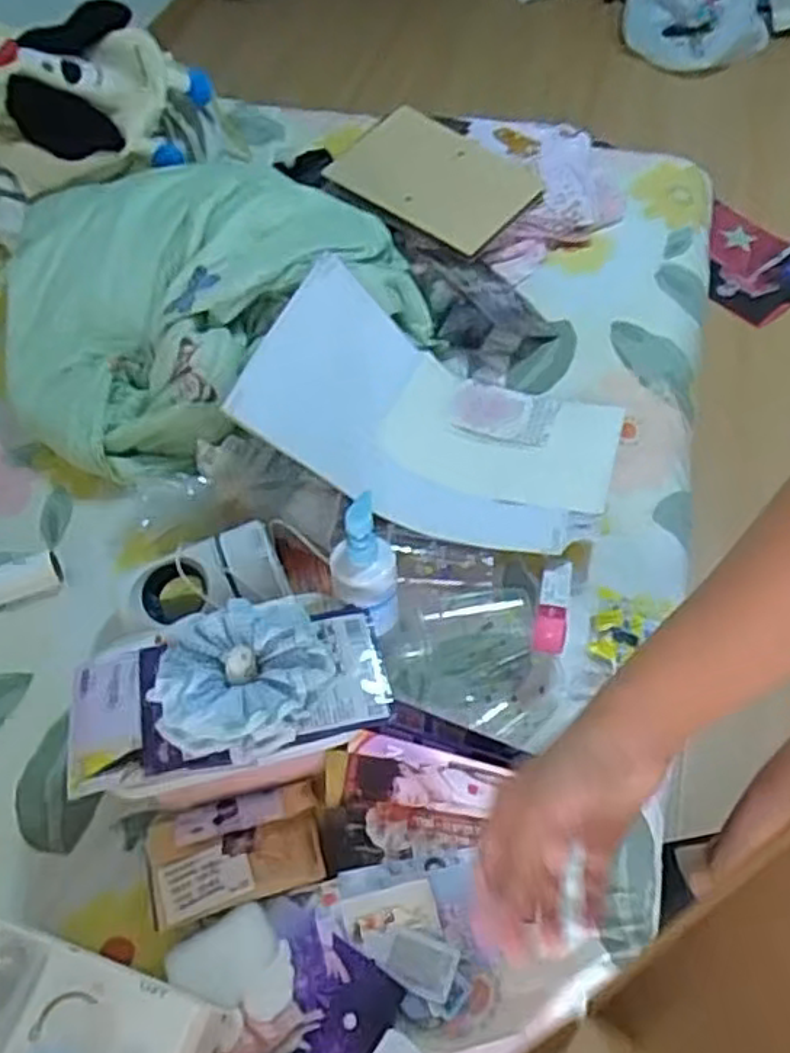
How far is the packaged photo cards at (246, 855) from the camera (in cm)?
79.2
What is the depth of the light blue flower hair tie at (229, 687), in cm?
71.4
